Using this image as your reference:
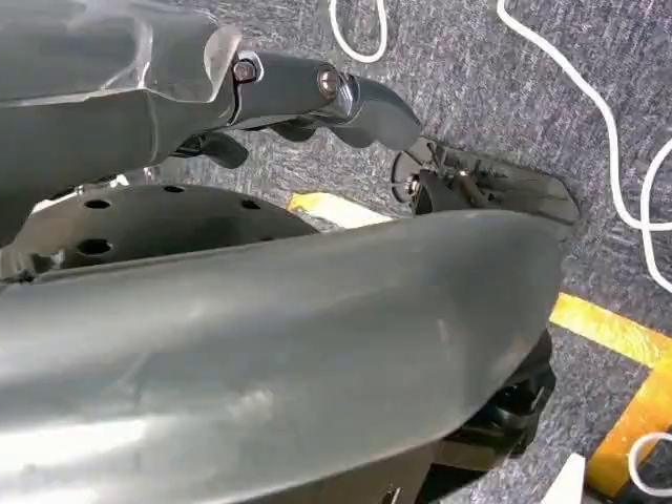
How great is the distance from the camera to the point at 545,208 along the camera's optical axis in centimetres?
56.2

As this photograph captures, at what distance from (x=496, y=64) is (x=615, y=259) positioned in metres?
0.27

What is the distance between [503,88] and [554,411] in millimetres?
439

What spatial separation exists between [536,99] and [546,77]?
0.03 meters

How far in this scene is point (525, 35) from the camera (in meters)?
0.51

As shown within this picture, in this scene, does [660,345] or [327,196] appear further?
[327,196]

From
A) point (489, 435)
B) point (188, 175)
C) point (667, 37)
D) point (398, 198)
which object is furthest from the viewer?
point (188, 175)

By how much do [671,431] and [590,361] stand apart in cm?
11.6

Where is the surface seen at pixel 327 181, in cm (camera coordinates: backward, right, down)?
(-73.6, -1.6, -11.5)

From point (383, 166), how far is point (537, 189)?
21.3cm

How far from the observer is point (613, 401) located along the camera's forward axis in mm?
597

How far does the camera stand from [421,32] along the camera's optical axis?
592 millimetres

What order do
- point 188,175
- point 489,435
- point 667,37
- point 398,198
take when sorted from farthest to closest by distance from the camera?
point 188,175, point 398,198, point 667,37, point 489,435

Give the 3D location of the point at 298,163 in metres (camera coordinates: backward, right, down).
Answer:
(-0.754, -0.064, -0.149)

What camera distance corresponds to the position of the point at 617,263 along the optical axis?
0.55 m

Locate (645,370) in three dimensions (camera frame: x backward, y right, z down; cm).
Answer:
(-56.8, 37.2, 14.3)

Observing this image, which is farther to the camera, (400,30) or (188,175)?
(188,175)

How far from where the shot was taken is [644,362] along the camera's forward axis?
22.24 inches

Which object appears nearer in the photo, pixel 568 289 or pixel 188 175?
pixel 568 289

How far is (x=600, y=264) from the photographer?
55.9cm

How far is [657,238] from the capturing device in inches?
20.60

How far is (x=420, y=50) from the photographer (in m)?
0.60

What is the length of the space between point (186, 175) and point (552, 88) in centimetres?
66.5
